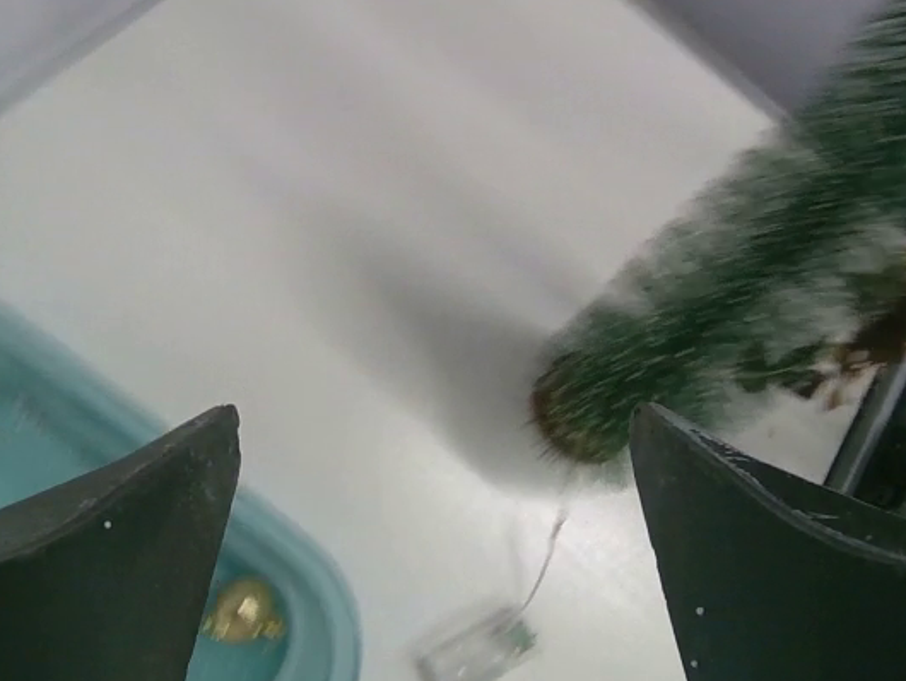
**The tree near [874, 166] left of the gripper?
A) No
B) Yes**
A

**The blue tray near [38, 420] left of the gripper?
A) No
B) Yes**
B

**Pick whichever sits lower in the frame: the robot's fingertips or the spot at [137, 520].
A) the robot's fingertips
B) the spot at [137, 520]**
B

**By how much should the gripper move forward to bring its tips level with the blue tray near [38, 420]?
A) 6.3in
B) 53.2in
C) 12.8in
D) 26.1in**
A

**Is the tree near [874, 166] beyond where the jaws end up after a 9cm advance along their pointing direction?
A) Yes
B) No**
A

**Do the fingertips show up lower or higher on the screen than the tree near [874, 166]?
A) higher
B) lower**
B

